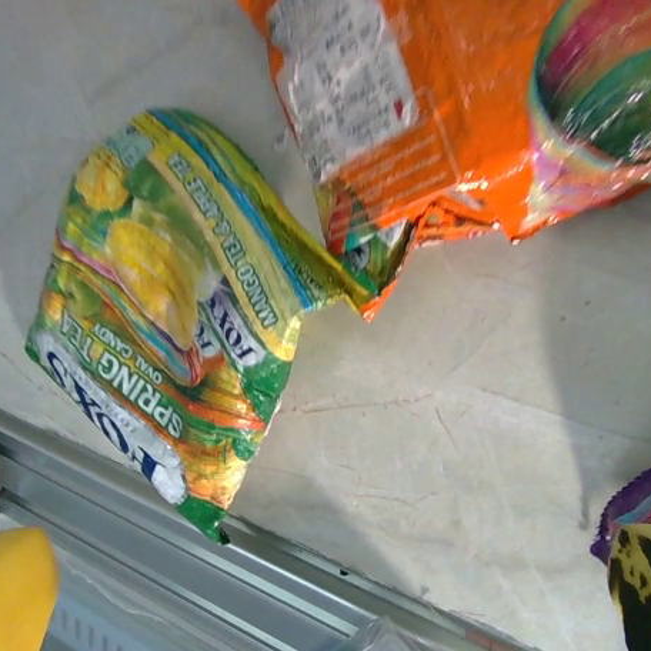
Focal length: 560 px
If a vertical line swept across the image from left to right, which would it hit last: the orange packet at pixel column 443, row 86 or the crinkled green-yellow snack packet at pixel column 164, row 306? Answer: the orange packet
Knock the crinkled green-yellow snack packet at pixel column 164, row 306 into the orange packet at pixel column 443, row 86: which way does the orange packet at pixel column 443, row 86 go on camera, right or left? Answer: right
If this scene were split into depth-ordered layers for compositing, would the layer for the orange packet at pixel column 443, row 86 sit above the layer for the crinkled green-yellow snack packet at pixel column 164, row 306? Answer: yes
